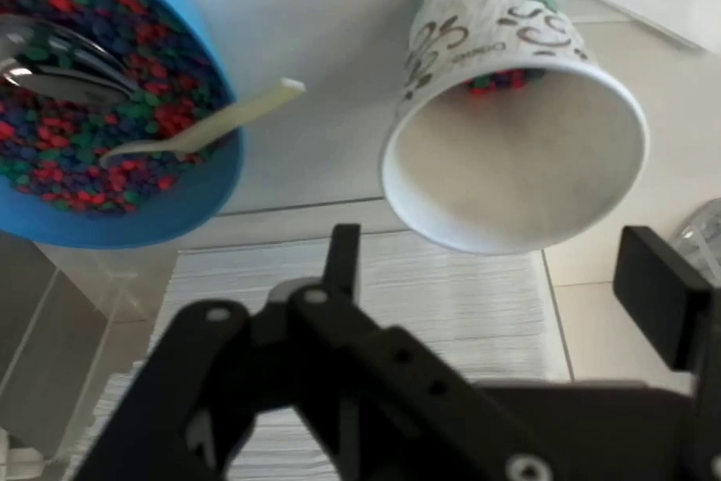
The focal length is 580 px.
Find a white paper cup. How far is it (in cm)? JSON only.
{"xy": [511, 165], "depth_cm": 24.6}
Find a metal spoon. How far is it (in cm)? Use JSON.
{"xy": [26, 47], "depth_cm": 24.8}
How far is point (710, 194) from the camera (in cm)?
36.2
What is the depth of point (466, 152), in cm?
25.0
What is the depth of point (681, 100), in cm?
31.1
